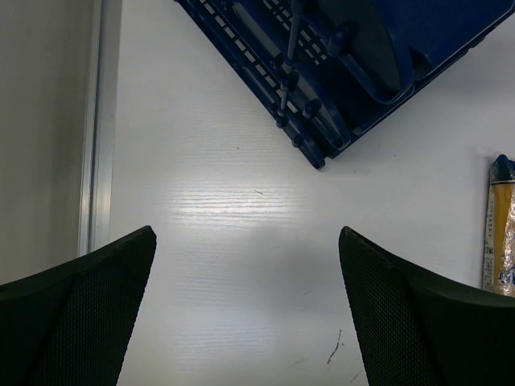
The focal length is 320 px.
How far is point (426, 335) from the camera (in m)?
0.070
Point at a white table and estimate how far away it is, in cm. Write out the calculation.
Location: (217, 265)
Edges: (112, 191), (483, 206)
Apparent span = √((483 − 112)² + (206 − 191)²) = 371 px
Real span ≈ 43.7 cm
Depth = focal length × real span ÷ apparent span = 320 × 43.7 ÷ 371 = 37.7 cm
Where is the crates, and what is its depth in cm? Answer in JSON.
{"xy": [434, 32], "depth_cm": 14.9}
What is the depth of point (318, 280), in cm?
36.2
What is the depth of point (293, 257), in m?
0.364
